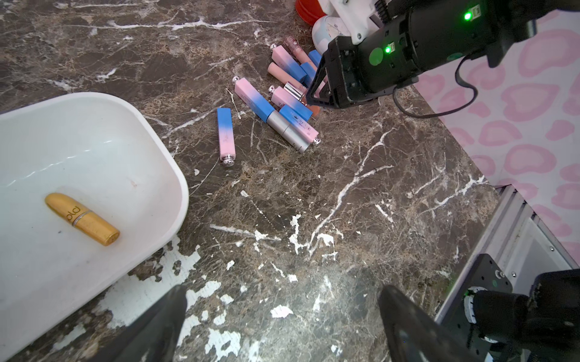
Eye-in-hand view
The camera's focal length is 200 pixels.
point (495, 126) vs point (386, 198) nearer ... point (386, 198)
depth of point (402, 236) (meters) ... 0.33
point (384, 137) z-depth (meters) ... 0.39
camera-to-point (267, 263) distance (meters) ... 0.26
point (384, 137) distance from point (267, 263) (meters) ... 0.31
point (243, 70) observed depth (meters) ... 0.34
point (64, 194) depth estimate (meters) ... 0.21
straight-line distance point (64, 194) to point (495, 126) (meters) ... 0.74
